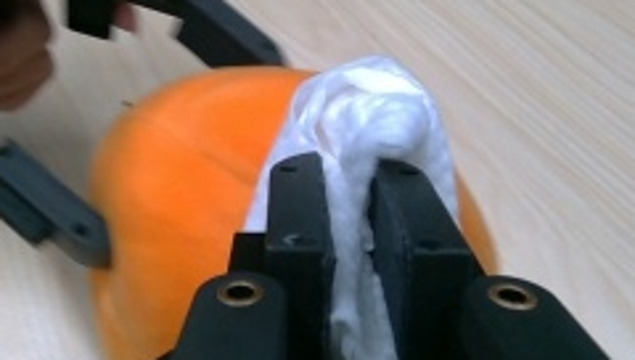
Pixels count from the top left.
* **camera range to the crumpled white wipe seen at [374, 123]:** 9 cm
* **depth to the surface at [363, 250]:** 9 cm
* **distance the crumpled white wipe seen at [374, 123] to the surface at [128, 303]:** 6 cm
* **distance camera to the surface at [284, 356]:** 6 cm
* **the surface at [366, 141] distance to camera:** 9 cm
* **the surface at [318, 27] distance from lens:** 33 cm
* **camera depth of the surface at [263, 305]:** 6 cm
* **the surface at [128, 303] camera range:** 12 cm
